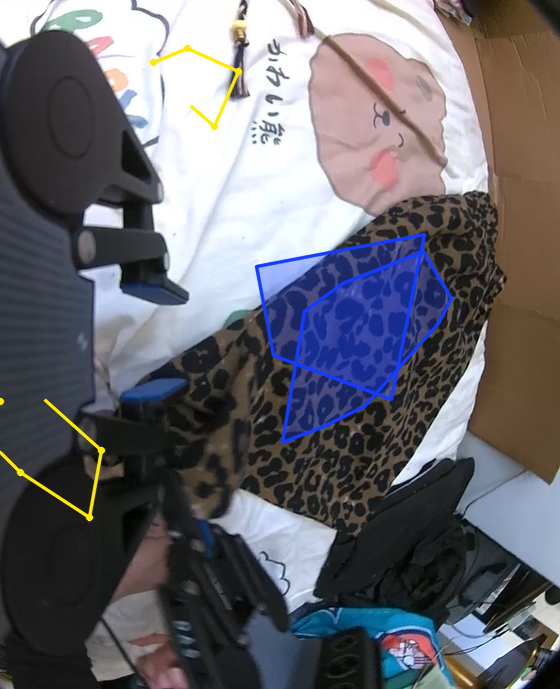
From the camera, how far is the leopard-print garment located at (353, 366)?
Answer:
27.1 cm
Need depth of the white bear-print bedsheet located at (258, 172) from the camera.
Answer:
20.0 cm
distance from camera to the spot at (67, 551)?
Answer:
4.7 cm
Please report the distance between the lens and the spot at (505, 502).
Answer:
38.2 cm
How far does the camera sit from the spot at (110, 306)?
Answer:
17.9 cm
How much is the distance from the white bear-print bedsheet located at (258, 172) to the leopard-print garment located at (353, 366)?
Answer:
17.5 cm
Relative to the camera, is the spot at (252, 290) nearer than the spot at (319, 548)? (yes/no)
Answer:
yes
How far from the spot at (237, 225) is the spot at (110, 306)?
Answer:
9.9 cm
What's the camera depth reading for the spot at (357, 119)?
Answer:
21.5 cm
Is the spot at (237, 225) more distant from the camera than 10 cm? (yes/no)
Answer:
yes
